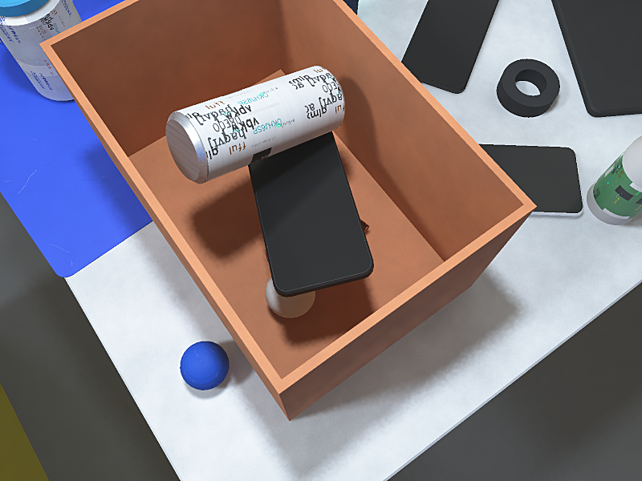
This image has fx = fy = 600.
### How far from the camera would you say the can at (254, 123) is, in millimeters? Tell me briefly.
I'd estimate 421 millimeters.

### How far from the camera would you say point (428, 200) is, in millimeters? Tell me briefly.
I'd estimate 498 millimeters.

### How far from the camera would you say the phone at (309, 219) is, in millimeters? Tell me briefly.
I'd estimate 457 millimeters.

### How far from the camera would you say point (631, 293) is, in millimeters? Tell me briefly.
I'd estimate 1268 millimeters.

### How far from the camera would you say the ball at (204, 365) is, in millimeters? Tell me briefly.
I'd estimate 472 millimeters.

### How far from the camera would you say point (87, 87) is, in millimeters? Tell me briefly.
I'd estimate 477 millimeters.

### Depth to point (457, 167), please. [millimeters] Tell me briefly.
The camera is 427 millimeters from point (457, 167).

